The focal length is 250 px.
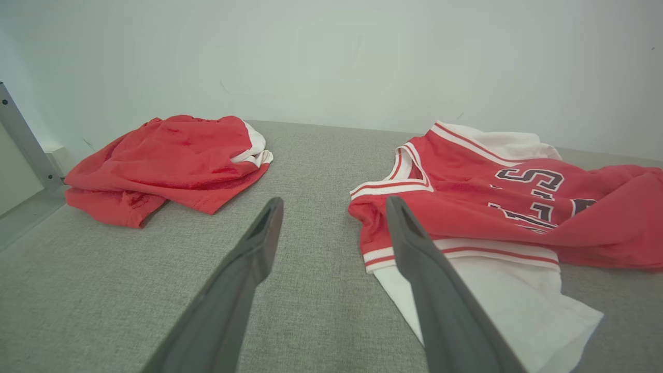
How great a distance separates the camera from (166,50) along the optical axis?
0.581 meters

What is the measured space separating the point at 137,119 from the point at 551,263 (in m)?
0.914

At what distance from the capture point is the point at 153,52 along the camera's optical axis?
1.916ft

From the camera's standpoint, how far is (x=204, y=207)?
24.8 cm

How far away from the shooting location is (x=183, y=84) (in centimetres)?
62.1

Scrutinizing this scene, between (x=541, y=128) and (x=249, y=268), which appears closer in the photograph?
(x=249, y=268)

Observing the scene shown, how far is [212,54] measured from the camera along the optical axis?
581 millimetres

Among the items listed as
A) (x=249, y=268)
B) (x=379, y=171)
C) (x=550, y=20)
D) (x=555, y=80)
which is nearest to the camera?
(x=249, y=268)

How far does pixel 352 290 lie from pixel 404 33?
1.856ft

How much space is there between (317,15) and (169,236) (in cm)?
53.6

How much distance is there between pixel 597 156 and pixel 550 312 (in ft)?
1.386

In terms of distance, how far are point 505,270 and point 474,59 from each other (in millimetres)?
537

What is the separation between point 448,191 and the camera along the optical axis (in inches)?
11.01

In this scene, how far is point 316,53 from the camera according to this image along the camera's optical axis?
1.861 feet

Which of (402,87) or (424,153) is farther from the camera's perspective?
(402,87)

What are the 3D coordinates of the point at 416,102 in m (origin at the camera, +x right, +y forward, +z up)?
(0.205, 0.609, 0.234)

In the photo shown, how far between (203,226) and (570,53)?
795 mm

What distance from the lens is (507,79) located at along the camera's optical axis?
56.6 cm

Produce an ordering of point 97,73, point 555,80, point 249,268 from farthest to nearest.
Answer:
point 97,73 → point 555,80 → point 249,268

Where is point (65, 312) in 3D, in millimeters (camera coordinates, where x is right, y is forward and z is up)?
(-200, 174, -86)

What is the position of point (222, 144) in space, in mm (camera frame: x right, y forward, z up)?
(-154, 349, 75)

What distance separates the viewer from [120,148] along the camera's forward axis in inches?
13.10

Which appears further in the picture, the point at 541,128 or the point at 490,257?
the point at 541,128
